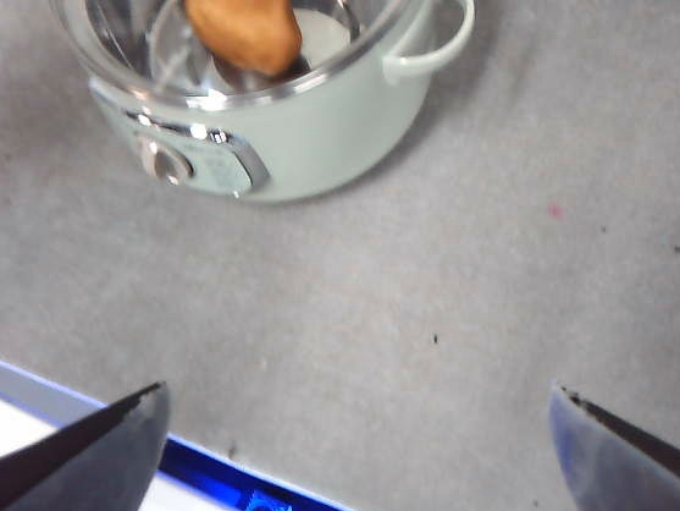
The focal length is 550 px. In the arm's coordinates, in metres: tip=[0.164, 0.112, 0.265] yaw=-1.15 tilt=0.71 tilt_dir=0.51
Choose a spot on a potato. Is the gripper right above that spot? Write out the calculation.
Potato: pixel (242, 34)
Going straight down, the gripper lands at: (396, 453)
Gap right in the image ≈ -0.095 m
Gap up in the image ≈ 0.257 m
Image right, in the arm's axes = (cos(yaw), sin(yaw)) = (cos(-1.15), sin(-1.15)) = (0.408, -0.913)
Image up, in the arm's axes = (-sin(yaw), cos(yaw)) = (0.913, 0.408)
Move = gap right · image right + gap up · image up = -0.095 · (0.408, -0.913) + 0.257 · (0.913, 0.408) = (0.196, 0.192) m
Target = tip + move = (0.164, 0.112) + (0.196, 0.192) = (0.360, 0.304) m
Length of the move = √(0.196² + 0.192²) = 0.274 m
Lined up (within 0.02 m)? 0.274 ≥ 0.02, so no
